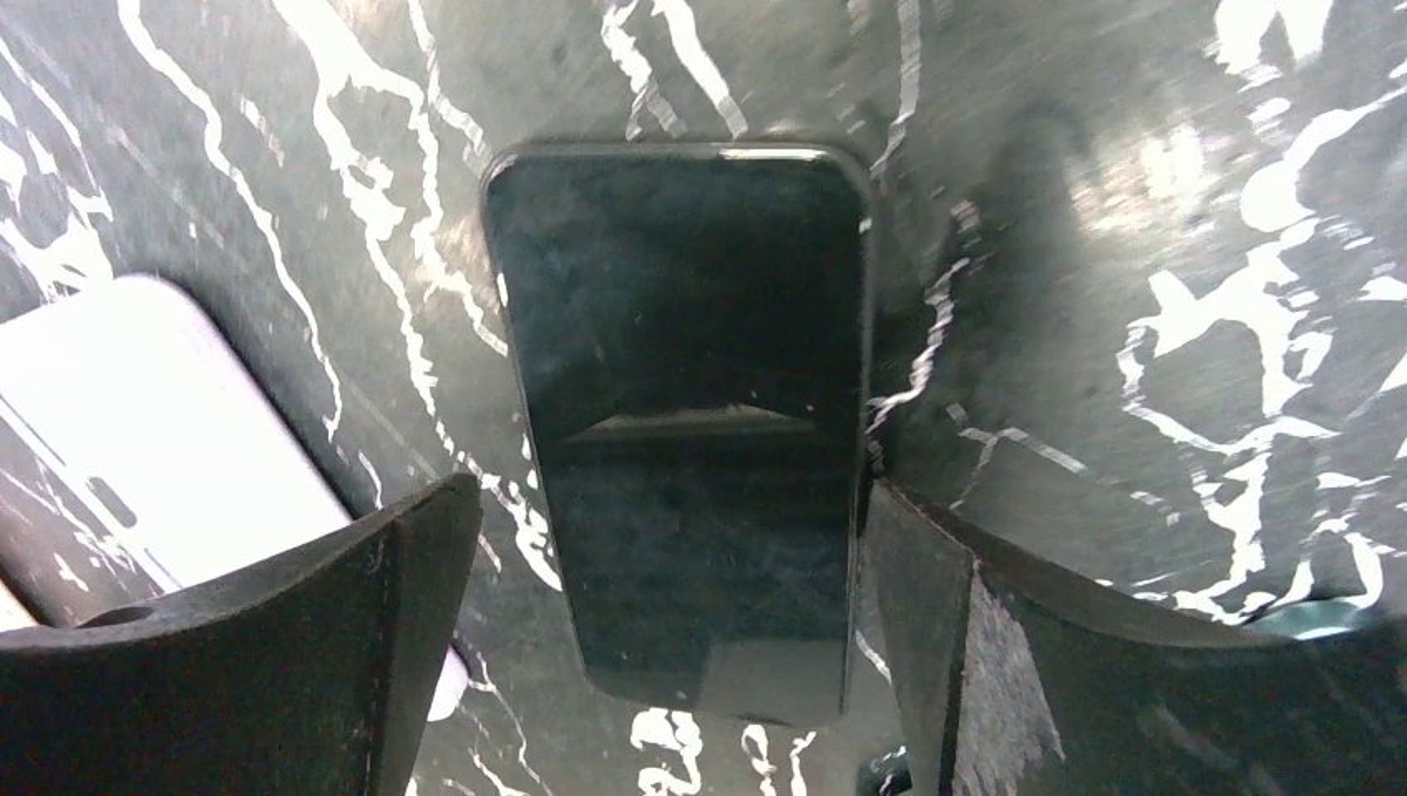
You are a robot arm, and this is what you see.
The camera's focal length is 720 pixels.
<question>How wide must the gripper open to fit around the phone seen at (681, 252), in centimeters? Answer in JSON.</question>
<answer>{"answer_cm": 7.0}</answer>
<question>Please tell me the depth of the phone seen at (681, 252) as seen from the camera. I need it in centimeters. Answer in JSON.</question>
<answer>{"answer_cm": 12.8}</answer>
